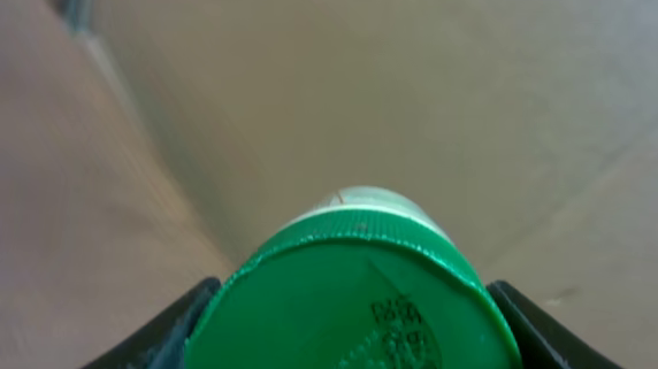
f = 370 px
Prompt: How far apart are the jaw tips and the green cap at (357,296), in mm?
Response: 28 mm in a straight line.

